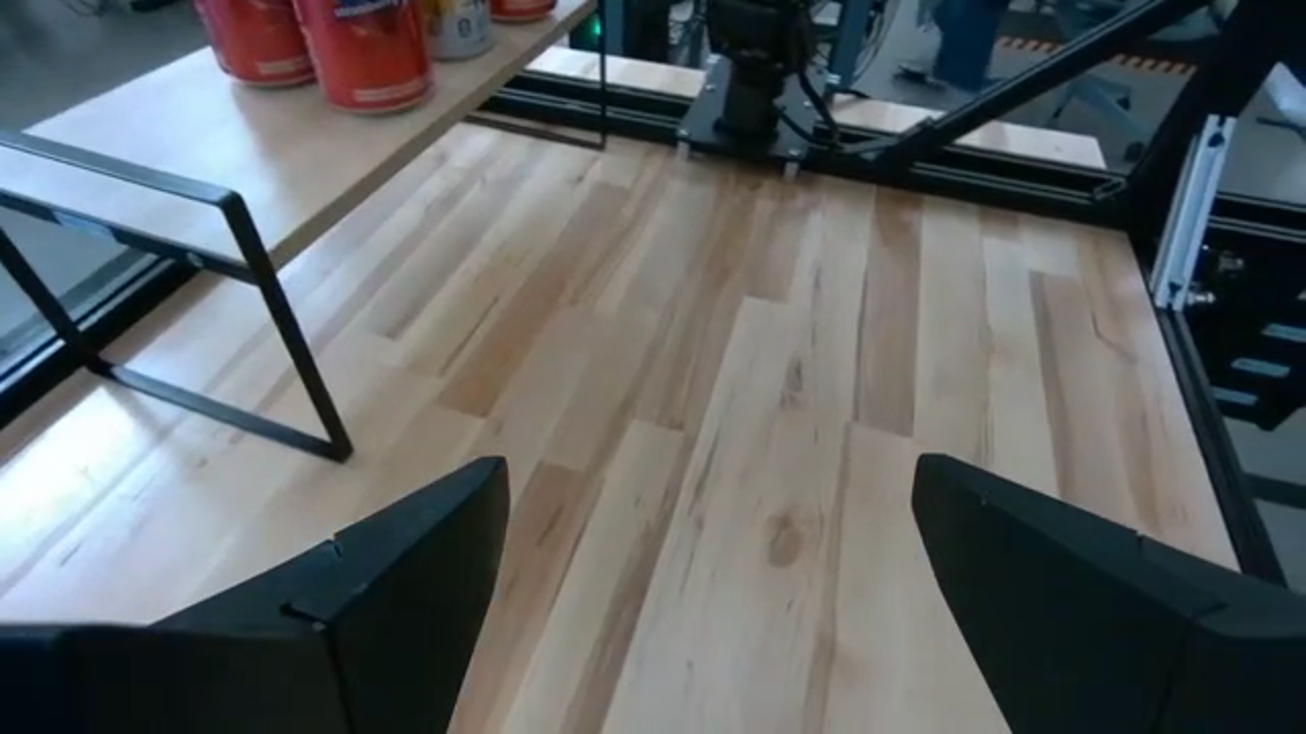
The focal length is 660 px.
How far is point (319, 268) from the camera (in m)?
0.52
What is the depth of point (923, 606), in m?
0.35
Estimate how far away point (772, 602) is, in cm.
34.9
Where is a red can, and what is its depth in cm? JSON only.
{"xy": [364, 33], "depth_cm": 35.1}
